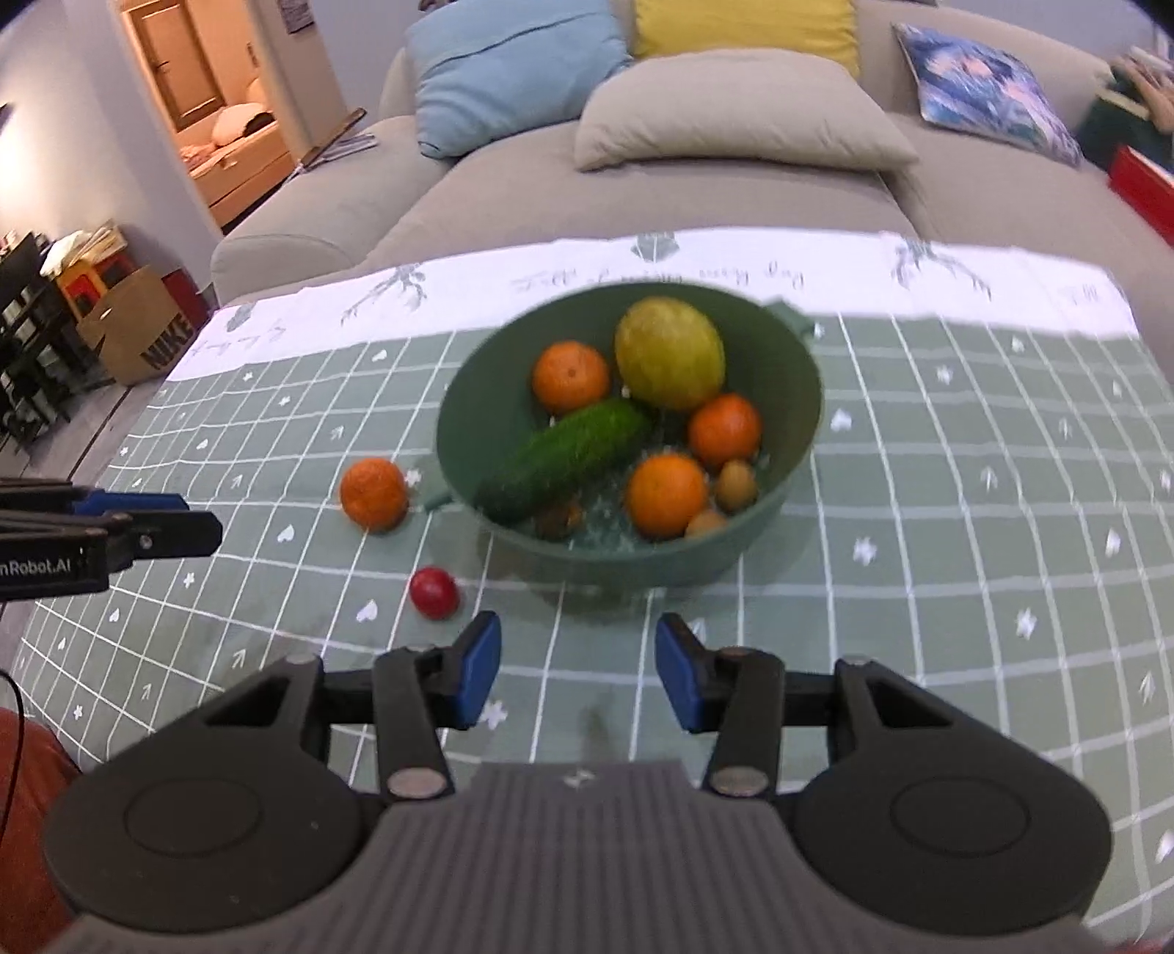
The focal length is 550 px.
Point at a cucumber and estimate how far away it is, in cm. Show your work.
Pixel: (605, 435)
Edges: (546, 429), (579, 488)
Size in pixels = sqrt((579 - 546)^2 + (488 - 429)^2) = 68 px
Real size: about 3.3 cm
Distance = focal length * real size / size in pixels = 550 * 3.3 / 68 = 26.7 cm
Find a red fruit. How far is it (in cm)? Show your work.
Pixel: (434, 591)
Edges: (421, 568), (446, 618)
Size in pixels = sqrt((446 - 421)^2 + (618 - 568)^2) = 56 px
Real size: about 3.0 cm
Distance = focal length * real size / size in pixels = 550 * 3.0 / 56 = 29.5 cm
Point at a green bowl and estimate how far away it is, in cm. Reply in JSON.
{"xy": [491, 412], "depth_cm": 31.7}
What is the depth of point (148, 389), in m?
1.57
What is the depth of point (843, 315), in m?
0.39
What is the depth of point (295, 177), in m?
0.80
